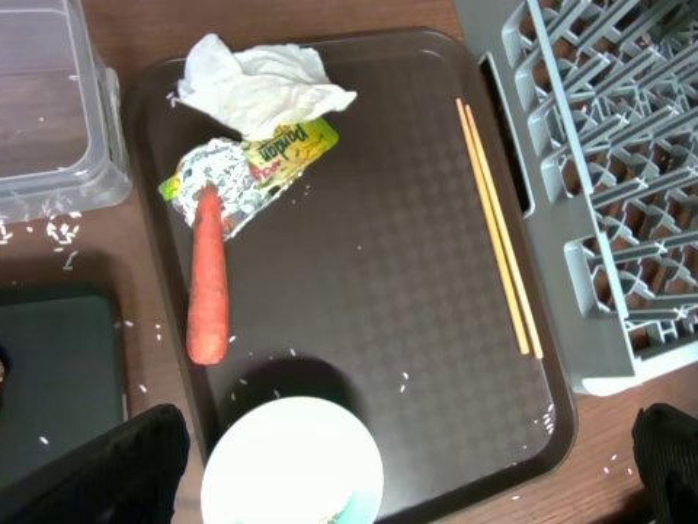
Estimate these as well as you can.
- Pushing it away from the image centre, which direction does the carrot go: right or left?
= left
- Would packing the carrot away shrink the tally of items right of the gripper in the camera's view?
= no
